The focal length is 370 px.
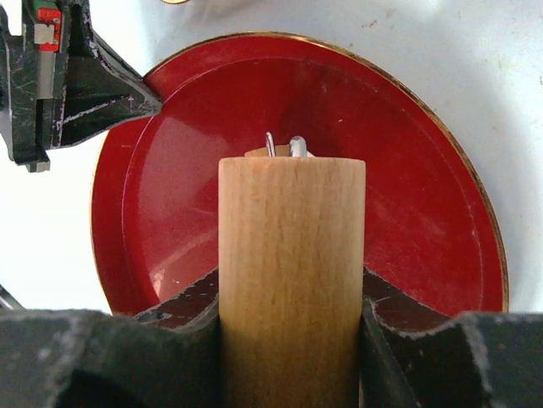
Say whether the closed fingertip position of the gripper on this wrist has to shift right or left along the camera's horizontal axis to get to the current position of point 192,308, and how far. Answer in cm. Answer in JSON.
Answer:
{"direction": "left", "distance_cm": 2.6}

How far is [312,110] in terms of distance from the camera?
0.221 meters

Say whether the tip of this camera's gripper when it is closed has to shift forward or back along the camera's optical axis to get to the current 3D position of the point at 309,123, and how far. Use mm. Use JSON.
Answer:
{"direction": "forward", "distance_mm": 75}

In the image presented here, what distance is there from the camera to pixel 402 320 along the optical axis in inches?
2.79

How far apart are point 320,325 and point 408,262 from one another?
0.155m

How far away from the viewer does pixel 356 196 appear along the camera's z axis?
8.0cm

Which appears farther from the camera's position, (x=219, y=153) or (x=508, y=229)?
(x=219, y=153)

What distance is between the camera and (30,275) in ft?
1.365

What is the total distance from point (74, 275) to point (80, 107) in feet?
0.737

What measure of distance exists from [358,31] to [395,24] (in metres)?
0.021

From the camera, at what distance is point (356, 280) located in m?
0.081

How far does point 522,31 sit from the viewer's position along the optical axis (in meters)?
0.168

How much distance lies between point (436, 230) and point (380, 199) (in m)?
0.036

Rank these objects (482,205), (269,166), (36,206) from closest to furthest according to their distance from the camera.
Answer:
(269,166) < (482,205) < (36,206)

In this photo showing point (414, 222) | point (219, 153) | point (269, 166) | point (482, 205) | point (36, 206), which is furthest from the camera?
point (36, 206)

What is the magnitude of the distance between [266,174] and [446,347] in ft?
0.148

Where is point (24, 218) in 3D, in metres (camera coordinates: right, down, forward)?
(-0.260, 0.016, 0.398)

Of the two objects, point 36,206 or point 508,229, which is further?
point 36,206

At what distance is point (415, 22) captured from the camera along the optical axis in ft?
0.618

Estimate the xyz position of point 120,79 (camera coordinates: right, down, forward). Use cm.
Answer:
(-9.0, -7.4, 22.2)

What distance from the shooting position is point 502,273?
0.595ft

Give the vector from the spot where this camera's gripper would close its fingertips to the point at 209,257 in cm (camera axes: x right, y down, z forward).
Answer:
(-5.6, 2.4, 13.6)

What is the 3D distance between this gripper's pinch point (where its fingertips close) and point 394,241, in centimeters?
9.2

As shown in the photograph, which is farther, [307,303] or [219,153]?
[219,153]

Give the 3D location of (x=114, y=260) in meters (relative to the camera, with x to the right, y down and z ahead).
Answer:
(-0.135, 0.048, 0.321)

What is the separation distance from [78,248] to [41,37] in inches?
10.07

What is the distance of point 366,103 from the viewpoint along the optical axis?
8.05 inches
